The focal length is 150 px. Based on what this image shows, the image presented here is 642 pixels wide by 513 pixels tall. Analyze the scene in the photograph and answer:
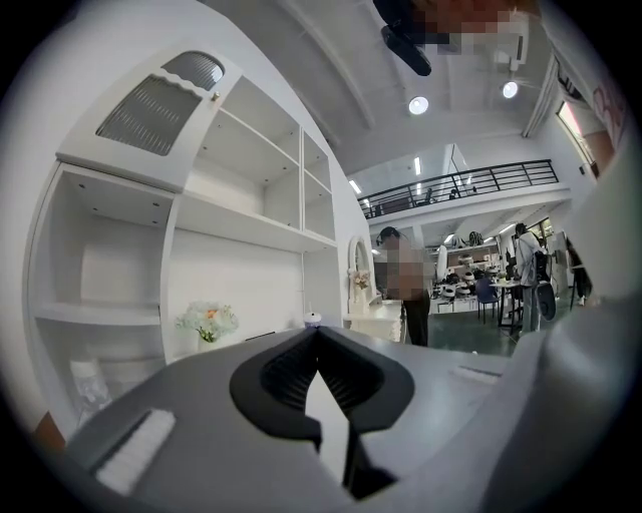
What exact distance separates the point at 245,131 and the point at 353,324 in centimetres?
146.6

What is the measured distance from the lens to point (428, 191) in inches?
156.62

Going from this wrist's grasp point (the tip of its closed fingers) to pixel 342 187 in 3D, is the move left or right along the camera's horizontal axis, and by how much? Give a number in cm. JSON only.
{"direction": "right", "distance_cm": 29.2}

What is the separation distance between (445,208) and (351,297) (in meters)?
4.228

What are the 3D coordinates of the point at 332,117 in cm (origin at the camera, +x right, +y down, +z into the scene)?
(45.5, -455.4, 402.2)

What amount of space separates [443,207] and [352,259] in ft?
13.006

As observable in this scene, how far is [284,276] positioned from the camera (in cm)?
78.4

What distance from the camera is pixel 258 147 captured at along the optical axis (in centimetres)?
48.5

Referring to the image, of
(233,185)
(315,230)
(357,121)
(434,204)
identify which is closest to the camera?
(233,185)

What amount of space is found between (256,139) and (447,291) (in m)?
5.410

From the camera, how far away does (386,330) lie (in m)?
1.073

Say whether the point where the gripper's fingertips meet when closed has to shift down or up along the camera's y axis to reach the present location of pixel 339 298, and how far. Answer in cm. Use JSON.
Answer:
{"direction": "down", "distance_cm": 17.4}

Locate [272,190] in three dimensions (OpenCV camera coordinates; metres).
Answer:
(-0.226, -0.309, 0.688)

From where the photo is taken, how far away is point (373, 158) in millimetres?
4841

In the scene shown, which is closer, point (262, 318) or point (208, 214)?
point (208, 214)

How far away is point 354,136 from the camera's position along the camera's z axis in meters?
4.601

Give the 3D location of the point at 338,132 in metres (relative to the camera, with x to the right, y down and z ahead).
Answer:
(0.707, -4.378, 4.567)

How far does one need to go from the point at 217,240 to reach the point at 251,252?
15.8cm

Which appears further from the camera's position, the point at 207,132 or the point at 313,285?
the point at 313,285

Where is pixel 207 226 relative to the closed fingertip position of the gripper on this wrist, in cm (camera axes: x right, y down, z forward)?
(-36.3, -14.1, 30.6)

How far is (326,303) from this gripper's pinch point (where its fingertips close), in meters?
0.720

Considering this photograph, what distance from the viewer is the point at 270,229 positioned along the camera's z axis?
0.492m

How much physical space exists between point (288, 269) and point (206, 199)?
0.579 m

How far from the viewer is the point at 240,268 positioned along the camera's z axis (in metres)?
0.580

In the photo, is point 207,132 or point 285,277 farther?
point 285,277

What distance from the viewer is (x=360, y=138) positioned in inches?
181.01

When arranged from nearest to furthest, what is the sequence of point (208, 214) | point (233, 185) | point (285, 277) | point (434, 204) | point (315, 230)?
point (208, 214) < point (233, 185) < point (285, 277) < point (315, 230) < point (434, 204)
